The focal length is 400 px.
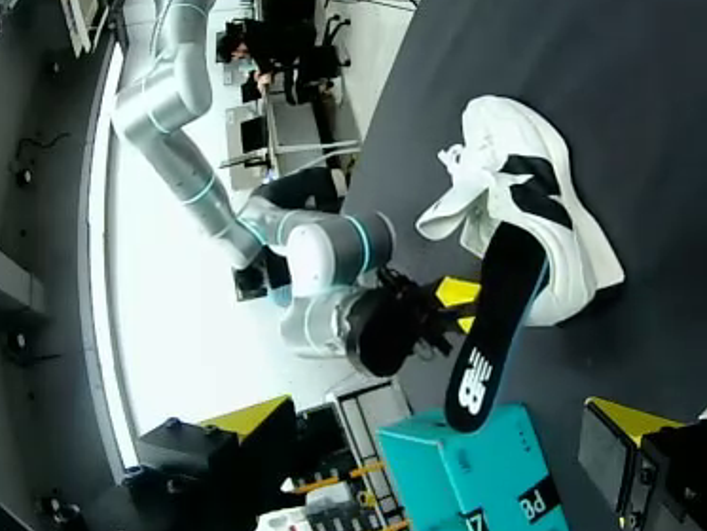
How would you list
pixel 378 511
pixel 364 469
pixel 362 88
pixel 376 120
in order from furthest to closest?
pixel 362 88, pixel 378 511, pixel 364 469, pixel 376 120

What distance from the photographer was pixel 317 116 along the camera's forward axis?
4.238m

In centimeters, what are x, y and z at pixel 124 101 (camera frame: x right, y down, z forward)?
(-43.3, -28.2, 59.8)

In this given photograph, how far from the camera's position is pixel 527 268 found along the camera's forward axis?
1.130 ft

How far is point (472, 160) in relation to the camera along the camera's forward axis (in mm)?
410

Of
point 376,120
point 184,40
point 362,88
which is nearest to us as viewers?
point 184,40

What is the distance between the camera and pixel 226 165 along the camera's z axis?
3.491m

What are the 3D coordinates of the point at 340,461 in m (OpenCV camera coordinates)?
(-0.152, 1.412, 2.667)

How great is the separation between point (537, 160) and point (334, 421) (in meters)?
2.727

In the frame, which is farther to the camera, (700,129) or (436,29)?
(436,29)

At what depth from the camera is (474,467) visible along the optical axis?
499 millimetres

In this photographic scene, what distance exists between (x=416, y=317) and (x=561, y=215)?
19.6 centimetres

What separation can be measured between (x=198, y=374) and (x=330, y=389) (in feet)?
3.791

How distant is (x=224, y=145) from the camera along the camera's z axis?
3871mm

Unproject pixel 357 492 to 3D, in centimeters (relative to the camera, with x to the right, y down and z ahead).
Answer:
(-4.7, 165.9, 262.4)

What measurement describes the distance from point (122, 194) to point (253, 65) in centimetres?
188.7

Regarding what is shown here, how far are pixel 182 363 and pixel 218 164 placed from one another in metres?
1.912

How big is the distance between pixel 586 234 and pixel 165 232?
374.2 cm

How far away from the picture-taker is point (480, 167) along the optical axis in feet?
1.303

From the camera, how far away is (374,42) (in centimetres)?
263.7

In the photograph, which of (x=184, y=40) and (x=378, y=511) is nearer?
(x=184, y=40)

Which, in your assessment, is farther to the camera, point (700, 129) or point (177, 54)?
point (177, 54)

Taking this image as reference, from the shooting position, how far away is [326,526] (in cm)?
246.1
